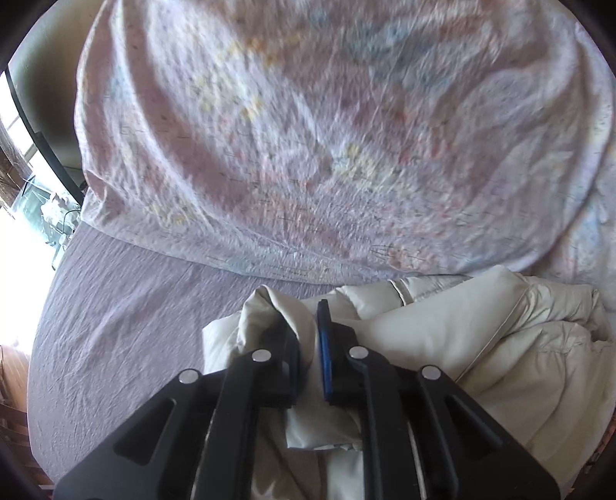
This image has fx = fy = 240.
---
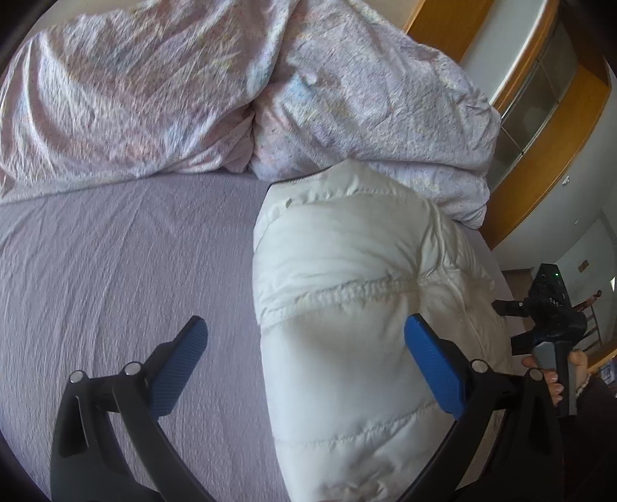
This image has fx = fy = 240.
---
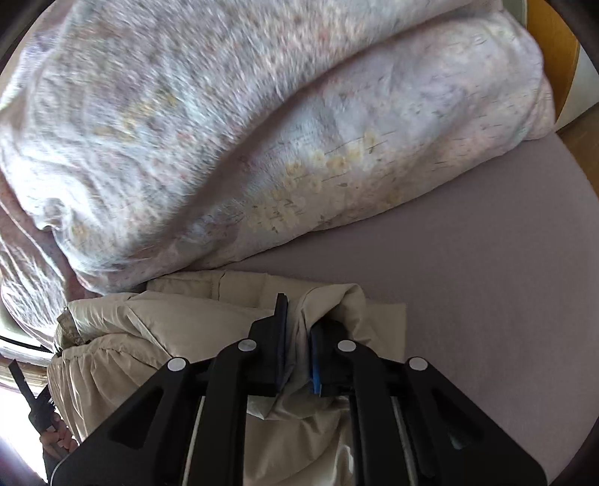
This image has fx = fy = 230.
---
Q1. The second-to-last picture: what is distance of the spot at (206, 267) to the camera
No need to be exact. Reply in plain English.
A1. Roughly 23 cm.

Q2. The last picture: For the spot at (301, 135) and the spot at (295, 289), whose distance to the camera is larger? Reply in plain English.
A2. The spot at (295, 289) is deeper.

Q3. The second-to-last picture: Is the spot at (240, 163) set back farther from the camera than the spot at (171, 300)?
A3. yes

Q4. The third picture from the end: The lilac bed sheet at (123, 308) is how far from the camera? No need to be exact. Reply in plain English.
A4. The camera is 17 cm from the lilac bed sheet at (123, 308).

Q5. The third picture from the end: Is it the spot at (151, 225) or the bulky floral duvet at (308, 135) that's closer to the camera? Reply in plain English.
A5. the bulky floral duvet at (308, 135)

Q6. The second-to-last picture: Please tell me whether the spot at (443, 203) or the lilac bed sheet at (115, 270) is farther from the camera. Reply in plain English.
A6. The spot at (443, 203) is further.

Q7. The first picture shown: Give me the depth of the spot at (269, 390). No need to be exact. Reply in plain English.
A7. Somewhere near 6 cm.

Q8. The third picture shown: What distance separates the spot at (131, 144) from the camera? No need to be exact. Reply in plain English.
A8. It's roughly 11 cm from the lens.

